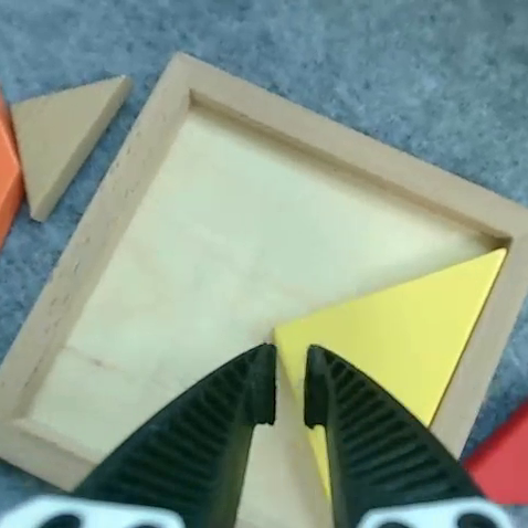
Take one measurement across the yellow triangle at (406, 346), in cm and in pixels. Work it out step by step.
Actual span ~ 3.6 cm
Endpoints: (387, 289), (432, 419)
Span in the image = sqrt((432 - 387)**2 + (419 - 289)**2) = 138 px
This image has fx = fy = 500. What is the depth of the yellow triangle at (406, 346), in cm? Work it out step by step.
Distance from the camera = focal length * actual span / span in the image = 500 * 3.6 / 138 = 13.0 cm
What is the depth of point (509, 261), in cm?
13.9
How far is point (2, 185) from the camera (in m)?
0.139
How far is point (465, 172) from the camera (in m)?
0.152
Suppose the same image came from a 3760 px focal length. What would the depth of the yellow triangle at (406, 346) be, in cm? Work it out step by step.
Distance from the camera = focal length * actual span / span in the image = 3760 * 3.6 / 138 = 98.1 cm
